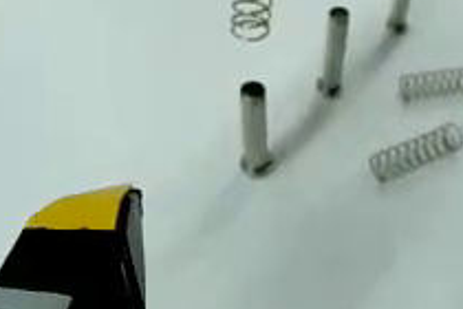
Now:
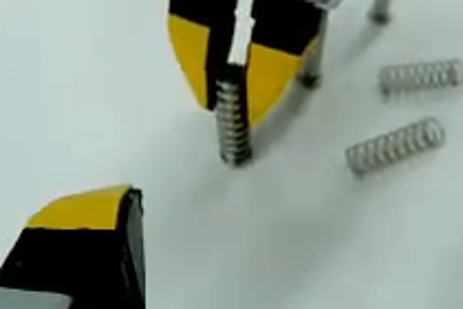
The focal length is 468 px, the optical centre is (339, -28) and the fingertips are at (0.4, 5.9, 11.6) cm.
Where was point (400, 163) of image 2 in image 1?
[421, 168]
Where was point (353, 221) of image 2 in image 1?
[374, 228]
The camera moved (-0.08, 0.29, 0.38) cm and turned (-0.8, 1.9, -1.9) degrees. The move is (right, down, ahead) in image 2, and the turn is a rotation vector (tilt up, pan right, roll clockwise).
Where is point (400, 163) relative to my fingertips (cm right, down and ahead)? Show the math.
Match in image 1: (421, 168)
Lens distortion: too large to triangulate
Depth by eye ≈ 23.3 cm
Right of the camera ≈ 3.2 cm
Down from the camera ≈ 10.1 cm
Offset = (right, down, depth) − fingertips = (3.2, 10.1, 23.3) − (0.4, 5.9, 11.6) = (2.8, 4.2, 11.7) cm
Would closing now pinch that exact spot? no
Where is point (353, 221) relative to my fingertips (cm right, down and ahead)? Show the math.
Match in image 1: (374, 228)
Lens distortion: too large to triangulate
Depth by eye ≈ 20.0 cm
Right of the camera ≈ 0.7 cm
Down from the camera ≈ 11.9 cm
Offset = (right, down, depth) − fingertips = (0.7, 11.9, 20.0) − (0.4, 5.9, 11.6) = (0.3, 6.0, 8.4) cm
Would closing now pinch that exact spot? no
